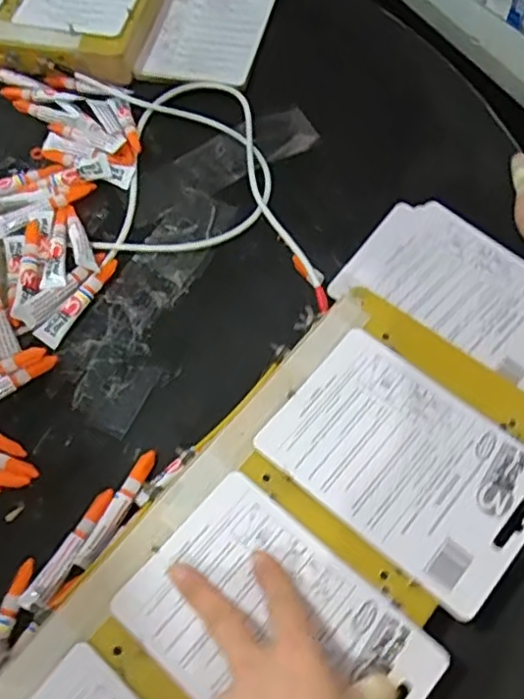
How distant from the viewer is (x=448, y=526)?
39.3 centimetres

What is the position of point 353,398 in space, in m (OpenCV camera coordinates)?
(0.061, 0.032, 0.433)

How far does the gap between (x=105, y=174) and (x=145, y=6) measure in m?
0.201

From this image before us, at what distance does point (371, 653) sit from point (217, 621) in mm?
89

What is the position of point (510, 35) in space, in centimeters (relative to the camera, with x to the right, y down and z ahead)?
(24.5, -30.9, 64.6)

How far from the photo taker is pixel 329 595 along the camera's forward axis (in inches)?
14.88

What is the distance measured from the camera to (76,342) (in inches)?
19.88

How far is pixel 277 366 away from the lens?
46.0cm

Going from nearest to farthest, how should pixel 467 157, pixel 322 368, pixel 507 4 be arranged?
pixel 322 368, pixel 467 157, pixel 507 4

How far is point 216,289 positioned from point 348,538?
224 millimetres

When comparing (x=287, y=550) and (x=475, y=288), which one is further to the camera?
(x=475, y=288)

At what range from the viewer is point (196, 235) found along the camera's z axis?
552 mm

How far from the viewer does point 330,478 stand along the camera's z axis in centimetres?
41.0

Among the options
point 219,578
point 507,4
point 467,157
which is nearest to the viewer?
point 219,578

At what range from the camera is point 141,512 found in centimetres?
41.9

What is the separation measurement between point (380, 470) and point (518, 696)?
0.154m

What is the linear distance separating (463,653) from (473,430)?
136 millimetres

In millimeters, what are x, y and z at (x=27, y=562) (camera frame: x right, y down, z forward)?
(-152, 139, 424)

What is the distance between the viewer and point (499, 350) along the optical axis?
48.5cm

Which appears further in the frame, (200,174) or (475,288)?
(200,174)

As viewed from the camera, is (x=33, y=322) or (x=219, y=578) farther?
(x=33, y=322)

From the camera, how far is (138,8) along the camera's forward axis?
2.079ft

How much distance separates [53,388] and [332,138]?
0.323 m
